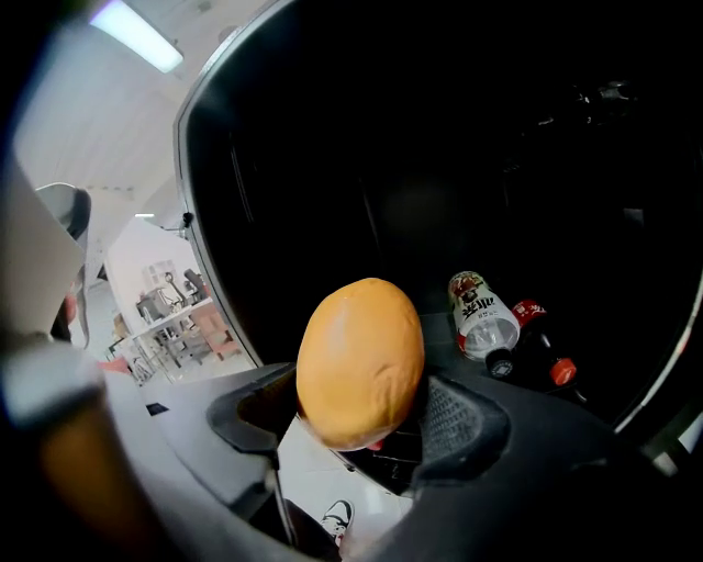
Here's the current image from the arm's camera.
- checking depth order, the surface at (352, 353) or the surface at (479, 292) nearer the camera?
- the surface at (352, 353)
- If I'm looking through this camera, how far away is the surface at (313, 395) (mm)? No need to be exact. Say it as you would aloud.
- sixty-eight millimetres
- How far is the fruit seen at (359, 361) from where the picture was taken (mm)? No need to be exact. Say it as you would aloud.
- sixty-four millimetres
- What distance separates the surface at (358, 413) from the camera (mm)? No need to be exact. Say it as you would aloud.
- sixty millimetres
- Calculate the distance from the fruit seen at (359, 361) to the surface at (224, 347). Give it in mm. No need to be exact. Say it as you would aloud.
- two thousand five hundred fifty-six millimetres
